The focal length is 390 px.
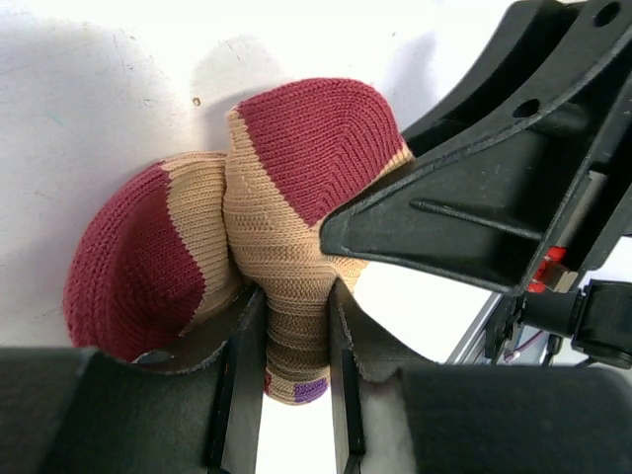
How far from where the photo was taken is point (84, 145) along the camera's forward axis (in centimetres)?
10.6

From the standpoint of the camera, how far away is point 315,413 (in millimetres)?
216

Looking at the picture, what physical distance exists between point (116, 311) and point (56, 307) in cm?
1.7

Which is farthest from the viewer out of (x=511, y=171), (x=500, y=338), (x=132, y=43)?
(x=500, y=338)

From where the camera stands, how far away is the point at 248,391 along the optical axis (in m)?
0.109

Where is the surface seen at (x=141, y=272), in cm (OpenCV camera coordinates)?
(-5.1, 1.0, 11.3)

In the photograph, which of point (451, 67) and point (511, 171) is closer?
point (511, 171)

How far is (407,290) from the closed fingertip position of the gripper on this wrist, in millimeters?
140

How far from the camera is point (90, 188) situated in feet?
0.357

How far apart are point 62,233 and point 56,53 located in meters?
0.046

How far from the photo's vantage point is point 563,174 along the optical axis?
12.6 centimetres

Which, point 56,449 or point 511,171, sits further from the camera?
point 511,171

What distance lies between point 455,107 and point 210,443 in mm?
140

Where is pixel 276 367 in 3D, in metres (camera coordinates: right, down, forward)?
(-0.013, 0.046, 0.137)

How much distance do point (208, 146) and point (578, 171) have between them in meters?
0.122

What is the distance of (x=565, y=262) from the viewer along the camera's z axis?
0.462ft

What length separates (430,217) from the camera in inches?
5.28

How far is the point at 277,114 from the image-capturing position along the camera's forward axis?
111 millimetres

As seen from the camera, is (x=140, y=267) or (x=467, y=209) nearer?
(x=140, y=267)

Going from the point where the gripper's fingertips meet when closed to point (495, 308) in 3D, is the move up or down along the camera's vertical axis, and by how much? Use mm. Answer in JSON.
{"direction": "down", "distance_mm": 61}

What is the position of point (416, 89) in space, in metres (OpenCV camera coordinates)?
(0.059, -0.088, 0.224)

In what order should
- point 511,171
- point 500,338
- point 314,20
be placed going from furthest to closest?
point 500,338
point 314,20
point 511,171

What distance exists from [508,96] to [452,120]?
2.4cm

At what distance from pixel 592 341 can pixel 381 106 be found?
0.430m

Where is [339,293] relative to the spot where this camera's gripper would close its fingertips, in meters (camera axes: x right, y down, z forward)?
(0.014, 0.000, -0.026)

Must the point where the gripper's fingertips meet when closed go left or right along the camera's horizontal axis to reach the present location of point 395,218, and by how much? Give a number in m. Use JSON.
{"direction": "right", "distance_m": 0.033}

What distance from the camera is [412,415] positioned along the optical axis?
1.54 inches
